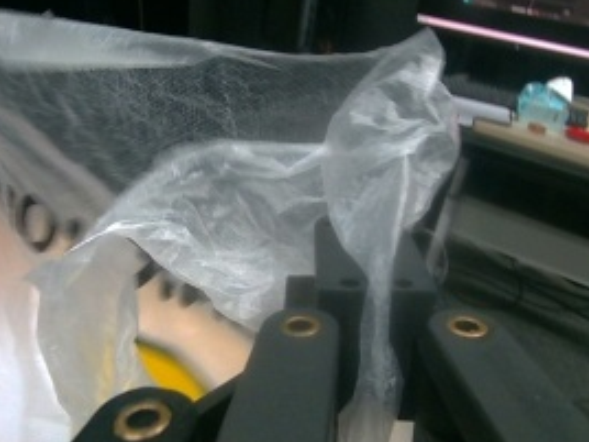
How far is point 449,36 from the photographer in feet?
4.815

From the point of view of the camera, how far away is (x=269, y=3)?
162.9cm

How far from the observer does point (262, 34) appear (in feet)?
5.197

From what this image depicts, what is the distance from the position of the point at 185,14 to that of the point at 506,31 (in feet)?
2.908

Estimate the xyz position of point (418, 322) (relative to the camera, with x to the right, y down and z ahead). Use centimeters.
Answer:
(2.1, 1.7, 8.0)

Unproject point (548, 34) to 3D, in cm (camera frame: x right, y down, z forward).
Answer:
(68.1, -50.1, 125.8)

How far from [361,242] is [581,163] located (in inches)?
38.80

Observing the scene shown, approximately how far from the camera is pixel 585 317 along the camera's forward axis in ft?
5.510

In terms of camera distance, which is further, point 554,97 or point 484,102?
point 484,102

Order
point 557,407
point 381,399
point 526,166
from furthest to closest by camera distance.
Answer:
point 526,166
point 381,399
point 557,407

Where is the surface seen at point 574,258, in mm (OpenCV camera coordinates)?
(882, 117, 1451)

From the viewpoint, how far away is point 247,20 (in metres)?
1.507

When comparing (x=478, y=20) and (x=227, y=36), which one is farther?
(x=227, y=36)

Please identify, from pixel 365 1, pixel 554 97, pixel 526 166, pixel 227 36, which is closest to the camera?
pixel 526 166

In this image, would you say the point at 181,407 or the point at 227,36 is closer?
the point at 181,407

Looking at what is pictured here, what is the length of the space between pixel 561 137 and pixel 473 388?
1.149 metres

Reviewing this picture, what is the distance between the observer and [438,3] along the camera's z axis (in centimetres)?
138.0

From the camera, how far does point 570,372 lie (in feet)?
4.727

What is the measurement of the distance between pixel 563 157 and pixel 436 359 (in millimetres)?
1013

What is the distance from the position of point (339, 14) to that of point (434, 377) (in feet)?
6.494

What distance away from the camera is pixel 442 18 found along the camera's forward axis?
138.5 centimetres

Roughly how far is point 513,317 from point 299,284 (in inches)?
69.52

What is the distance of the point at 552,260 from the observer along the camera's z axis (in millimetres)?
1492
